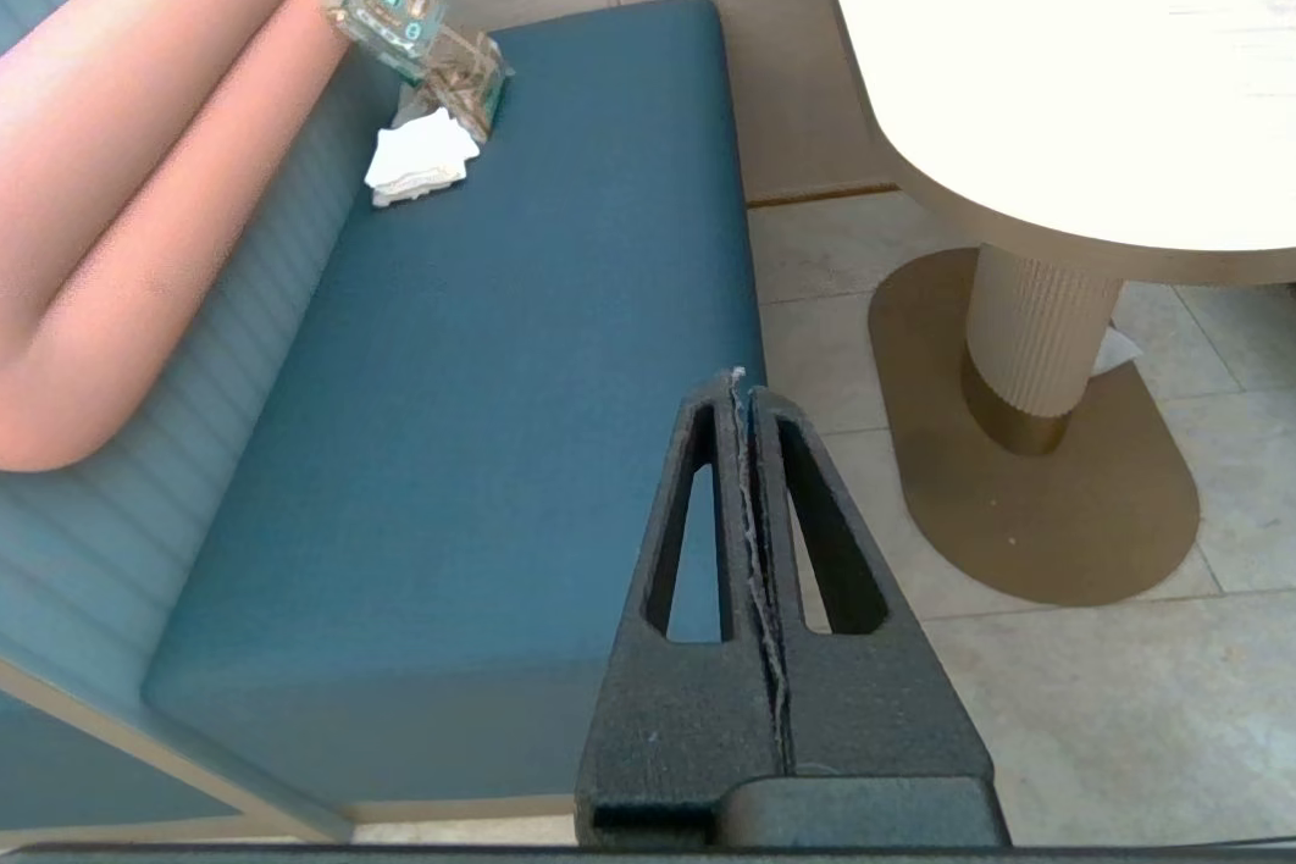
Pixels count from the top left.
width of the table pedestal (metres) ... 0.413
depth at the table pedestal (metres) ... 1.161
